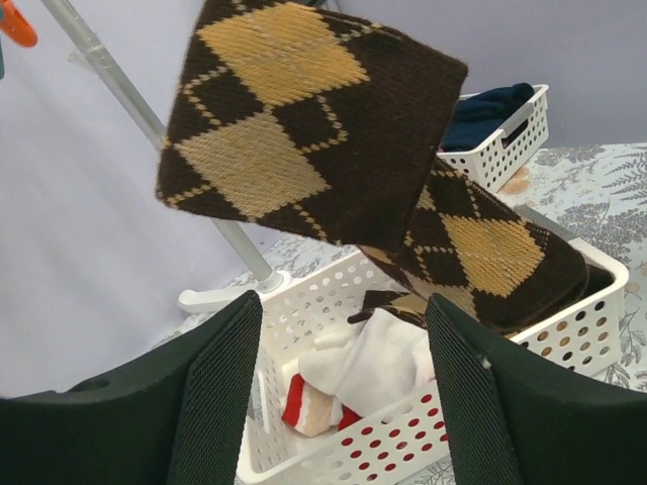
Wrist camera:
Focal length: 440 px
From the viewpoint of this photo, the whitish sock at (375, 358) is 371 mm away.
The distance from the camera to point (158, 402) is 72 mm.
Ranking the red sock at (298, 398) and the hanging sock at (306, 122) by depth, the farther comes out as the red sock.
Of the two, point (113, 317) and point (126, 84), the one nearest the camera is point (126, 84).
Of point (588, 77) and point (412, 406), the one farther from the camera is point (588, 77).
Measured from the camera, point (449, 178) is 180 mm away.
The camera depth at point (217, 38) is 142 mm.
